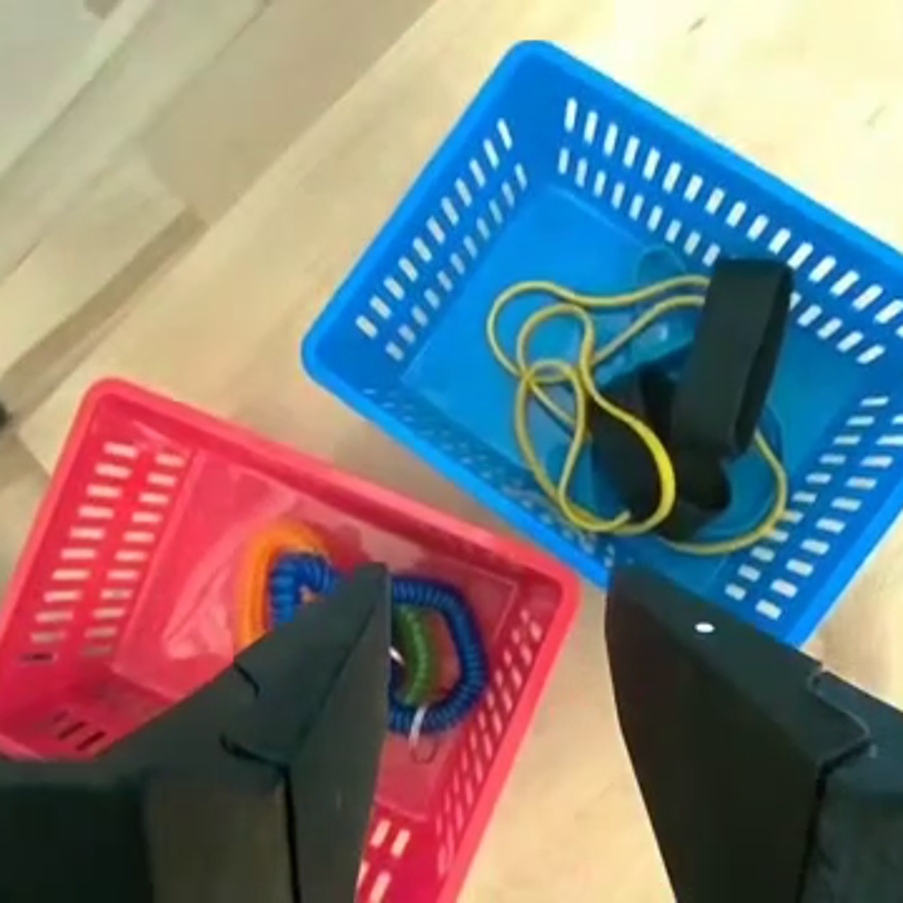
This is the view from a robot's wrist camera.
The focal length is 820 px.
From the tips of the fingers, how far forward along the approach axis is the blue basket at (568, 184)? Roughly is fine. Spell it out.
Nineteen centimetres
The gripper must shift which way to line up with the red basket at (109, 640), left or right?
Left
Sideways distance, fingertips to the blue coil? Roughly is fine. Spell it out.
Five centimetres to the left
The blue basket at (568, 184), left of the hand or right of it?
Right
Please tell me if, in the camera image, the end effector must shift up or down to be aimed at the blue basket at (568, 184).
Up
